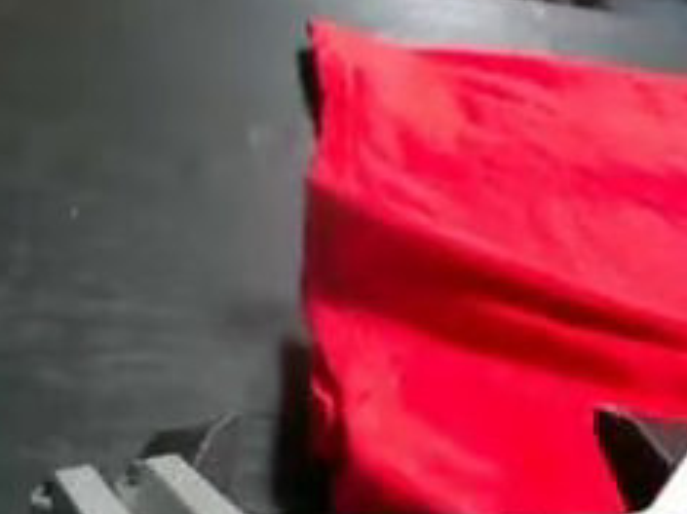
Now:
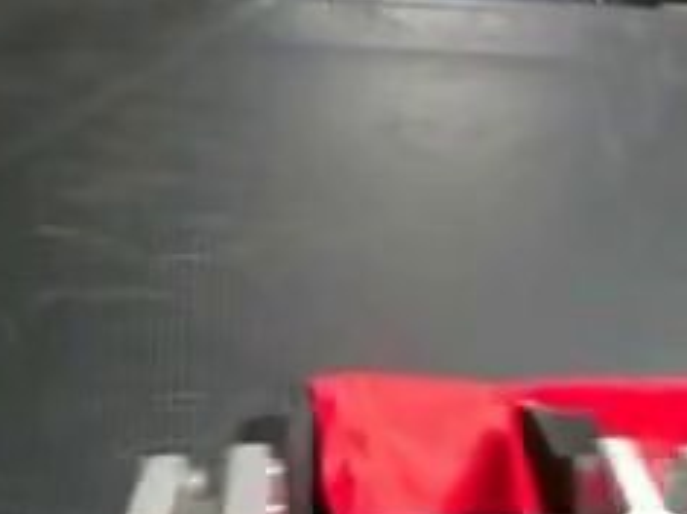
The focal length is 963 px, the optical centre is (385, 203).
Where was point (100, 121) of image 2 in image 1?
[172, 12]
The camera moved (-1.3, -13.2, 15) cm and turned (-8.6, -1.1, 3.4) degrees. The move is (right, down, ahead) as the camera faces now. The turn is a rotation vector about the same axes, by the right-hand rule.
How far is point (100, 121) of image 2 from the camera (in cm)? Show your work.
In image 1: (172, 12)
Lens distortion: small
Corrected for the turn = (172, 12) rotated by (8.6, 1.1, -3.4) degrees = (167, -130)
Parallax in y = -130 - 121 = -251 px
Pixels from centre = -130 - 203 = -333 px
Depth = (focal length * move down - pixels from centre * move ahead) / parallax = (963 * (-13.2) - (-333) * 15) / (-251) = (-12711.6 - (-4995)) / (-251) = -7716.6 / (-251) = 30.7 cm
